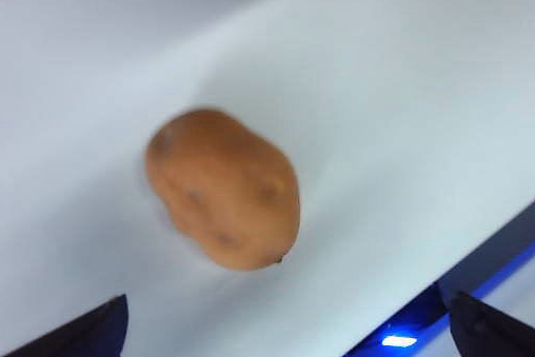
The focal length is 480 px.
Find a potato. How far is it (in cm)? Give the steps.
Pixel: (225, 183)
Edge pixels: (161, 129), (291, 245)
Size in the image = √((291 − 161)² + (245 − 129)²) = 174 px
Physical size ≈ 8.6 cm
Depth = focal length × physical size / size in the image = 480 × 8.6 / 174 = 23.7 cm
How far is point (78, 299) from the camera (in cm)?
26.5
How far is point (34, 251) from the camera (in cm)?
26.6
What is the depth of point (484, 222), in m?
0.30
